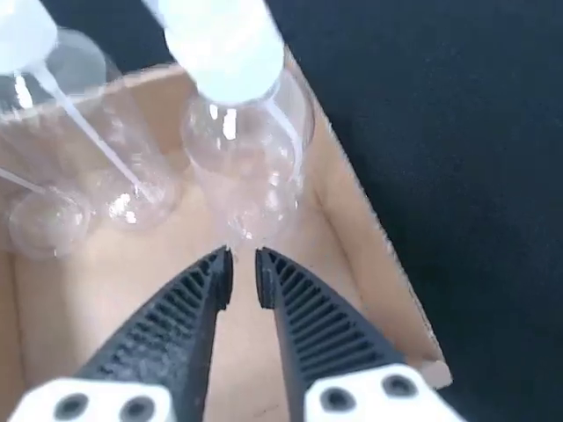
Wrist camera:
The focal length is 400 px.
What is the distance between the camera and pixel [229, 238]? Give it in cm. ~19.4 centimeters
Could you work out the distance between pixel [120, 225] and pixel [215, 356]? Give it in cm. ~7.8 centimeters
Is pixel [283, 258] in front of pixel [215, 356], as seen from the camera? Yep
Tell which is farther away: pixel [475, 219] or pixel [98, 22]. Pixel [98, 22]
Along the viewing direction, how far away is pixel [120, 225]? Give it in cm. ~19.6 centimeters
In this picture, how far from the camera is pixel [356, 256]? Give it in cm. ~17.6 centimeters
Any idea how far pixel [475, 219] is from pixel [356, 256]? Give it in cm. ~7.1 centimeters
